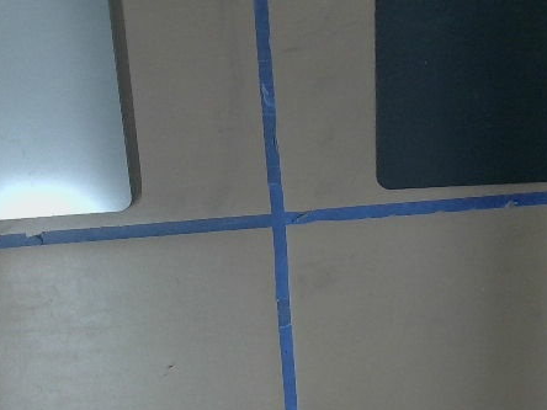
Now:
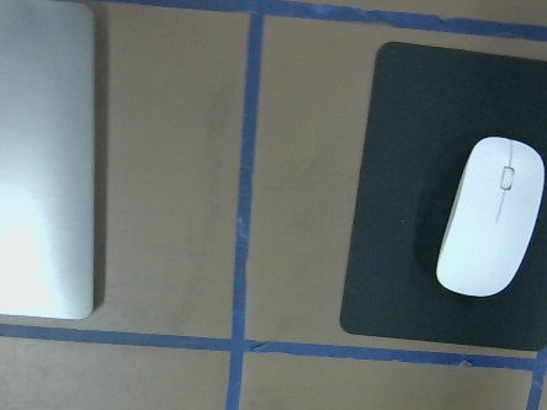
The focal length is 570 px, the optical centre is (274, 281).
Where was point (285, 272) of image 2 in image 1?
[315, 135]
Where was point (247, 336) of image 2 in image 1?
[286, 208]
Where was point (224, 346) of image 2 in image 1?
[266, 222]
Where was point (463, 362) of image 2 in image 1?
[509, 203]
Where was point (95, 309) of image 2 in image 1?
[134, 202]
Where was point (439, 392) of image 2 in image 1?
[489, 239]
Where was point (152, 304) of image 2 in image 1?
[188, 188]
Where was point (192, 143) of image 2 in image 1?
[205, 15]
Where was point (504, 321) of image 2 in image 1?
[544, 154]
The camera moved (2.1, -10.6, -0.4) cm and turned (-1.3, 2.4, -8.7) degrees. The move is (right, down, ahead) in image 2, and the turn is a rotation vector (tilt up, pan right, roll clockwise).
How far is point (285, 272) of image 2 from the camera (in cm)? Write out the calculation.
Same point in image 1: (315, 135)
Lens distortion: small
With the camera's turn undone = (315, 135) rotated by (1.3, -2.4, 8.7) degrees = (314, 128)
Parallax in y = 128 - 272 = -144 px
Pixels from centre = 128 - 281 = -153 px
Depth = (focal length · move down - pixels from centre · move ahead) / parallax = (570 · (-10.6) - (-153) · (-0.4)) / (-144) = (-6042 - 61.2) / (-144) = -6103.2 / (-144) = 42.4 cm
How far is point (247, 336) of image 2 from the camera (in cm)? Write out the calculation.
Same point in image 1: (286, 208)
Lens distortion: small
With the camera's turn undone = (286, 208) rotated by (1.3, -2.4, 8.7) degrees = (274, 196)
Parallax in y = 196 - 336 = -140 px
Pixels from centre = 196 - 281 = -85 px
Depth = (focal length · move down - pixels from centre · move ahead) / parallax = (570 · (-10.6) - (-85) · (-0.4)) / (-140) = (-6042 - 34) / (-140) = -6076 / (-140) = 43.4 cm
